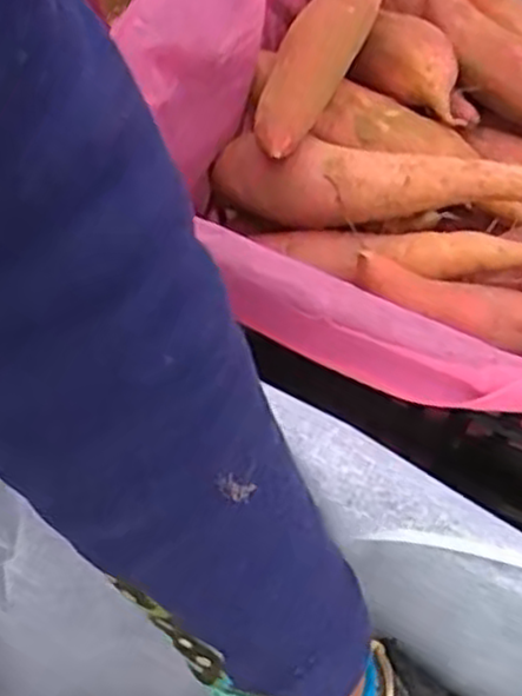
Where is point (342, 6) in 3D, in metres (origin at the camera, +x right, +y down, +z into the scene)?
(0.039, -0.160, 0.415)

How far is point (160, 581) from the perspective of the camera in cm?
28.3

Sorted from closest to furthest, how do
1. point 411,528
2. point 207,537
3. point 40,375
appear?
point 40,375, point 207,537, point 411,528

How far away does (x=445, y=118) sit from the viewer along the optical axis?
16.91 inches

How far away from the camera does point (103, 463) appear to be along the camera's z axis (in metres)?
0.249

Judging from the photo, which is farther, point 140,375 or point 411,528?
point 411,528

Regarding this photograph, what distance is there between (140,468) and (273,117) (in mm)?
197

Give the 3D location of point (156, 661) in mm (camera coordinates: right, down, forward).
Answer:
(-55, 165, 440)

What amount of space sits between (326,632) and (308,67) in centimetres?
24.9

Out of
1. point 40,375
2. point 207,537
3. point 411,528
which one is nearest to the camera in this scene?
point 40,375

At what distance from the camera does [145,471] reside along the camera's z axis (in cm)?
25.1

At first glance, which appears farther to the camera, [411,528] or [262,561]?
[411,528]

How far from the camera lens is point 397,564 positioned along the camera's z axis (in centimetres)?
34.7

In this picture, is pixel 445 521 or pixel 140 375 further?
pixel 445 521

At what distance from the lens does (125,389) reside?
0.780 feet

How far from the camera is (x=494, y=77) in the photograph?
43.7cm

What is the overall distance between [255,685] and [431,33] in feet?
1.055

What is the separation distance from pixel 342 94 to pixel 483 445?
19.1 centimetres

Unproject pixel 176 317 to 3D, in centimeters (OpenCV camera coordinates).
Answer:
(-2.3, -0.8, 23.9)

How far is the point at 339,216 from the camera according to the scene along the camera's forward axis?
401 millimetres

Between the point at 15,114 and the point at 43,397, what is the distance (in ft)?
0.251

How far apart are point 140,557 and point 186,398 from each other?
0.062 meters

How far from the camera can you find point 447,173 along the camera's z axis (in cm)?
37.6
